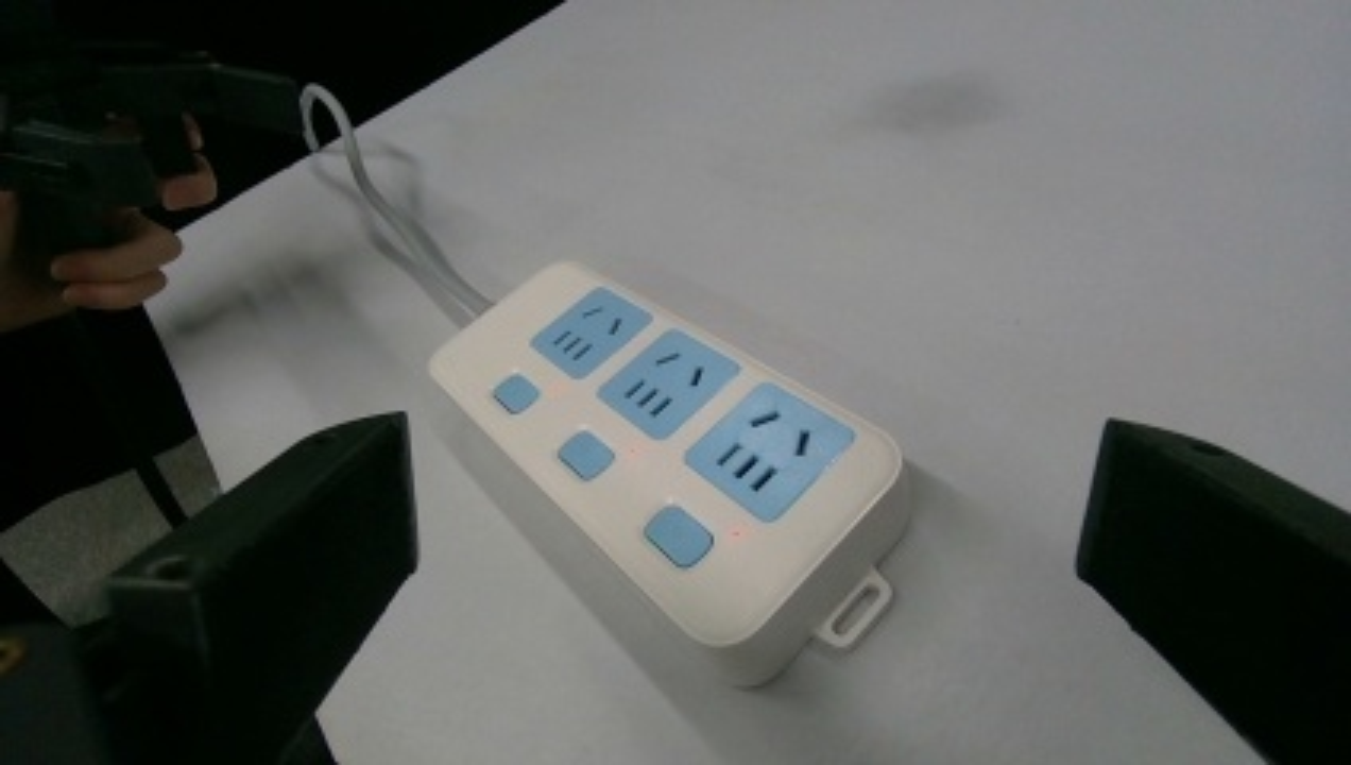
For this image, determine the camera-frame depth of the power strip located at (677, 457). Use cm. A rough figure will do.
19
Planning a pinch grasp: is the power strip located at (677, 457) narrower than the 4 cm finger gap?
no
